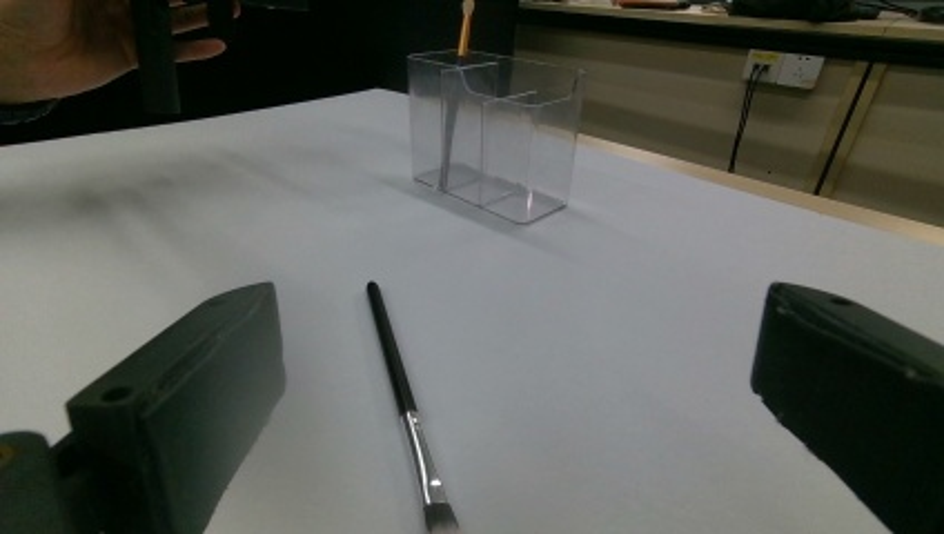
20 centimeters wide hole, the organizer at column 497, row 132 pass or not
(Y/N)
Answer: Y.
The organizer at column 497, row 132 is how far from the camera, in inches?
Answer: About 13 inches.
